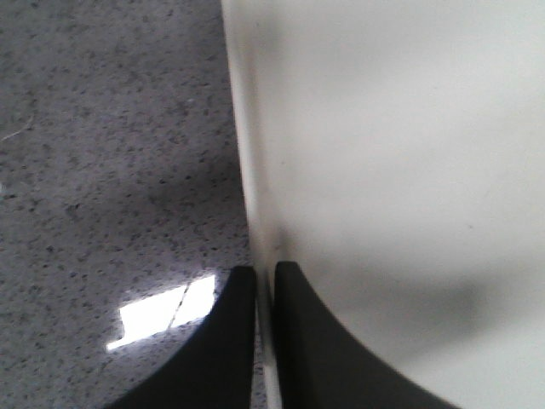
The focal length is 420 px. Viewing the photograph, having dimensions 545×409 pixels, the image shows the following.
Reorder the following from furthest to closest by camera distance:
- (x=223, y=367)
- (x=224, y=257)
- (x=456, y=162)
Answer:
(x=224, y=257), (x=456, y=162), (x=223, y=367)

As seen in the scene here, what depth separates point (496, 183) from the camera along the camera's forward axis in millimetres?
127

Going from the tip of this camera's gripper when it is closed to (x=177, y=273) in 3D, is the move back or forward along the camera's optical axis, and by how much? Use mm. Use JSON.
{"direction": "forward", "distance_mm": 69}

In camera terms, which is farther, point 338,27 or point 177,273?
point 177,273

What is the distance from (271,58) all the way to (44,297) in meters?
0.143

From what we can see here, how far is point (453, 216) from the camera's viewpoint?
0.127 metres

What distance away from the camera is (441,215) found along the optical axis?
12.7 cm

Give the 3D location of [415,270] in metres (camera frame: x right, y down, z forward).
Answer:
(0.046, 0.026, 0.129)

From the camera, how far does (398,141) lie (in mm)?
125

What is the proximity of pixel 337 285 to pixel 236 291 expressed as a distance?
0.141 ft

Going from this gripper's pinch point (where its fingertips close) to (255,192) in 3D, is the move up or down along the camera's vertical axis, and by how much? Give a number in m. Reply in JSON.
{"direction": "up", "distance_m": 0.028}

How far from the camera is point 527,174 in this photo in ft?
0.415

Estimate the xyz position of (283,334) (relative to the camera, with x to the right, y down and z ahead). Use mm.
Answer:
(5, 33, 93)

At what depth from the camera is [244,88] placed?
0.533ft

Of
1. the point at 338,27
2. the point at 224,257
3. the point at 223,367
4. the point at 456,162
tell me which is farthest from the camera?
the point at 224,257

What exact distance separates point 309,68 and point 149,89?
2.95 inches

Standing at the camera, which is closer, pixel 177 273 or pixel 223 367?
pixel 223 367

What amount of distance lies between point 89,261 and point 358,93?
136mm

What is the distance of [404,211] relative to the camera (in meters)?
0.126

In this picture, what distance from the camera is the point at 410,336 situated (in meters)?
0.132

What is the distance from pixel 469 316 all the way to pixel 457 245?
0.078 ft

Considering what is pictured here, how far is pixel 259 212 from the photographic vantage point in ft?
0.417

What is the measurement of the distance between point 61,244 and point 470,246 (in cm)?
16.5

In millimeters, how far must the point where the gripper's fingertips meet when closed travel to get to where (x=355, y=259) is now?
29

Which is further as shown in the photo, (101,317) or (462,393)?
(101,317)

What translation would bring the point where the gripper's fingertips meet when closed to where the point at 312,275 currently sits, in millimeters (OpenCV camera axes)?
(14, -2, 8)

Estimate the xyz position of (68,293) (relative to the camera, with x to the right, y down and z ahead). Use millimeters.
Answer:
(-87, 48, 189)
